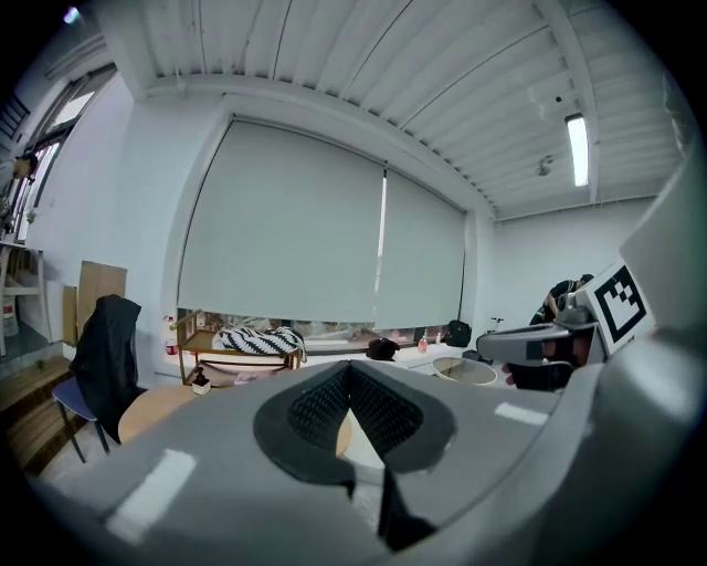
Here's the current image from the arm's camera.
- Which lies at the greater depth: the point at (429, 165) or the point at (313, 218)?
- the point at (429, 165)
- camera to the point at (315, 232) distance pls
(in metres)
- 1.40 metres
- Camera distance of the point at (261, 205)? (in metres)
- 1.21 metres
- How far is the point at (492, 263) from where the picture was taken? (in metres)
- 2.59 metres
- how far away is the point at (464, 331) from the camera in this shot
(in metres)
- 2.14 metres
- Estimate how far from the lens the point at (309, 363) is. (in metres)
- 1.34 metres
